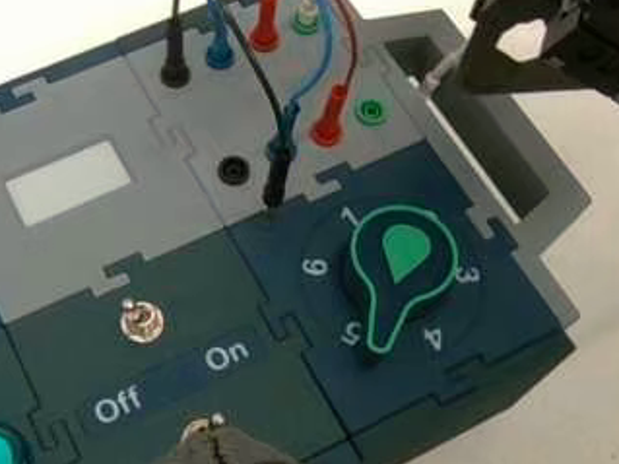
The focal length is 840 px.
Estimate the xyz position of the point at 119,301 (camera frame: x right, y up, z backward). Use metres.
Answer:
(-0.076, -0.028, -0.328)

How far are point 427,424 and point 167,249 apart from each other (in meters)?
0.12

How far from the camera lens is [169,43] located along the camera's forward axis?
0.37m

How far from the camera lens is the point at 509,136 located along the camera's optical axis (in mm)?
393

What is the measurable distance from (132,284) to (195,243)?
1.23 inches

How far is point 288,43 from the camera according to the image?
40.1 centimetres

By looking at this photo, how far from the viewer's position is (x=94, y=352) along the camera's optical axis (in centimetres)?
31.7

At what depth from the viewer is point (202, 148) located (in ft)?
1.21

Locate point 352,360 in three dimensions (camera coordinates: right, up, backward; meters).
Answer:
(0.016, -0.050, -0.332)

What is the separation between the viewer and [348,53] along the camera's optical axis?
0.40 metres

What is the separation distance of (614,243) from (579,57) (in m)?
0.23

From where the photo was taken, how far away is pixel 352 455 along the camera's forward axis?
0.32 meters

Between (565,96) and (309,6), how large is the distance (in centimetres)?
19.2

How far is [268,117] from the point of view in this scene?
38.0 cm

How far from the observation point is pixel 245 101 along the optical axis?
15.05 inches

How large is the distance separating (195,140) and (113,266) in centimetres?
6.9

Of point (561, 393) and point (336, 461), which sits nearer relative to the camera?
point (336, 461)

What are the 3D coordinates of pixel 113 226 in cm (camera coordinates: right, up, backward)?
(-8.1, 0.3, -34.4)

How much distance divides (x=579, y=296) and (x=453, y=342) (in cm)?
14.7
